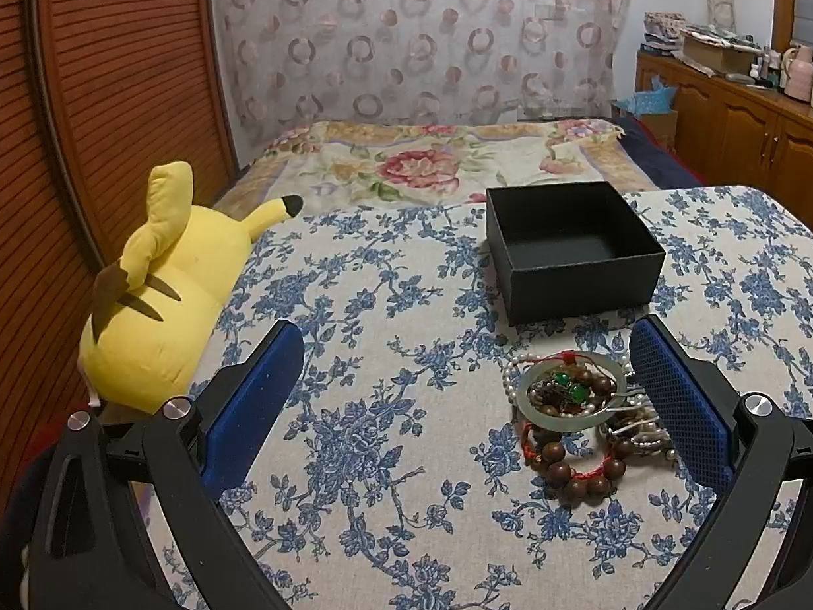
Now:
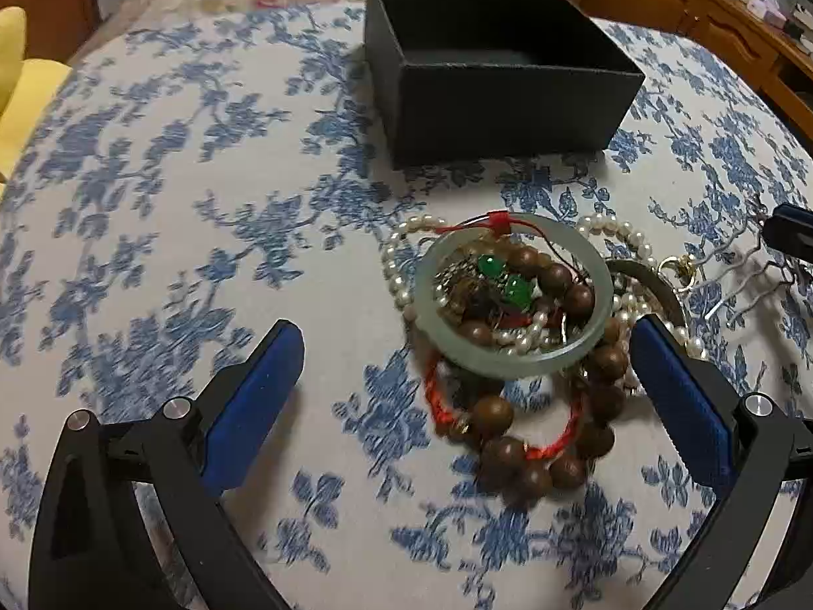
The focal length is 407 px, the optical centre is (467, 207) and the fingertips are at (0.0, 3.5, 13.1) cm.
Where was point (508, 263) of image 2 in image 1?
[574, 377]
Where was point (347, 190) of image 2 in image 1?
[482, 338]
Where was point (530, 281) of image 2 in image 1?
[587, 388]
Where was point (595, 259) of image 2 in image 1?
[622, 372]
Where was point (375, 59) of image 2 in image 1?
[495, 252]
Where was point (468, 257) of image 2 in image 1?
[551, 376]
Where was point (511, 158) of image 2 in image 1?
[583, 316]
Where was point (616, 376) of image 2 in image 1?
[633, 435]
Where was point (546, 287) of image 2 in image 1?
[596, 390]
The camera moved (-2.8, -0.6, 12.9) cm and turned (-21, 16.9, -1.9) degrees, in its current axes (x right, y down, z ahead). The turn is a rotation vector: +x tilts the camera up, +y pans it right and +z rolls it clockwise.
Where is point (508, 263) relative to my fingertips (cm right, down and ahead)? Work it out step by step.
Same point in image 1: (574, 377)
Lens distortion: too large to triangulate
Estimated depth: about 15.3 cm
Right of the camera = (x - centre x) * depth / focal length = (508 - 467) * 15.3 / 407 = 1.5 cm
Down from the camera = (y - centre y) * depth / focal length = (263 - 207) * 15.3 / 407 = 2.1 cm
Offset = (right, down, depth) - fingertips = (1.5, 2.1, 15.3) - (0.0, 3.5, 13.1) = (1.5, -1.4, 2.2) cm
Between the fingers? no
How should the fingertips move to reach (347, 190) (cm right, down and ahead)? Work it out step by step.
Same point in image 1: (482, 338)
Lens distortion: too large to triangulate
Estimated depth: about 17.8 cm
Right of the camera: about -5.4 cm
Down from the camera: about -0.8 cm
Offset = (right, down, depth) - fingertips = (-5.4, -0.8, 17.8) - (0.0, 3.5, 13.1) = (-5.4, -4.3, 4.7) cm
Between the fingers? no
